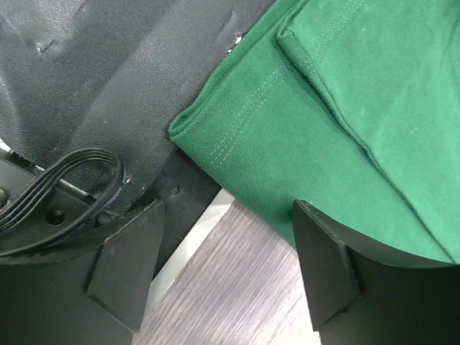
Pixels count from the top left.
Give me the range from the camera to the green cloth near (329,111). Use a full sentence. Answer: From the lens, the green cloth is about 15.0 cm away.
Relative to the gripper, how far over to the left or right is the green cloth? Use a full sentence. Answer: Seen from the wrist camera, the green cloth is offset from the fingertips by 5.5 cm right.
